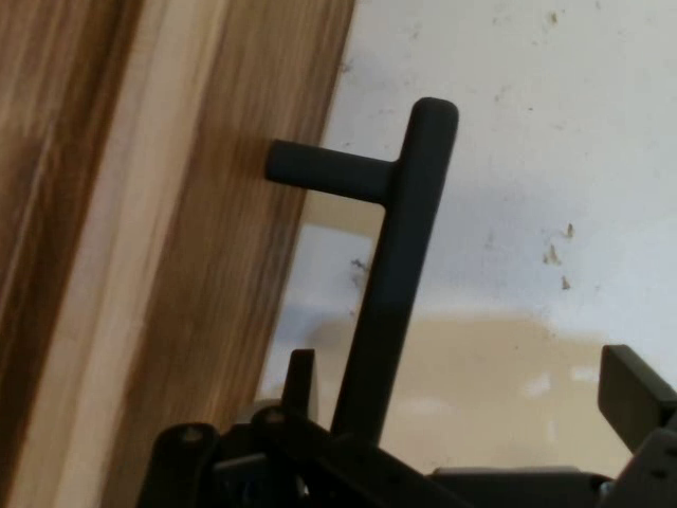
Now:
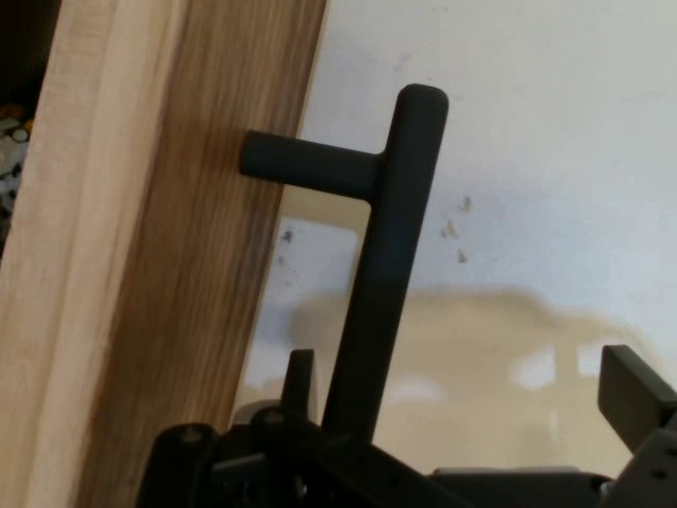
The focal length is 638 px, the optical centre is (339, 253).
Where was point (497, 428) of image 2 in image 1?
[602, 454]
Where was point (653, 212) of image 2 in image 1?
out of view
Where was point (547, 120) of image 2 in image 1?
[652, 150]
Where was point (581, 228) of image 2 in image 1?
out of view
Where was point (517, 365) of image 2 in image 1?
hidden
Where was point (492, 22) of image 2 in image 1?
[595, 56]
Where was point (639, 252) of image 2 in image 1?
out of view
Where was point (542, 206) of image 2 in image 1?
[647, 235]
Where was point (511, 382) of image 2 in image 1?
hidden
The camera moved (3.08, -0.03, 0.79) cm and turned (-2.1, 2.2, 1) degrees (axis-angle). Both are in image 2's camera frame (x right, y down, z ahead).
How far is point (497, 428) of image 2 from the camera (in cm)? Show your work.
Match in image 1: (602, 454)
Lens distortion: small
Without the rotation = (602, 454) rotated by (2.1, -2.2, -1) degrees = (574, 422)
Parallax in x = 574 − 497 = 77 px
Pixels from centre = 574 − 339 = 235 px
Depth = (focal length × move right − pixels from centre × move ahead) ÷ parallax = (638 × 3.08 − 235 × 0.79) ÷ 77 = (1965.04 − 185.65) ÷ 77 = 1779.39 ÷ 77 = 23.1 cm
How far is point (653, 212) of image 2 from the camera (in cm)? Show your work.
Match in image 1: out of view, so can't triangulate
Depth ≈ 23.1 cm
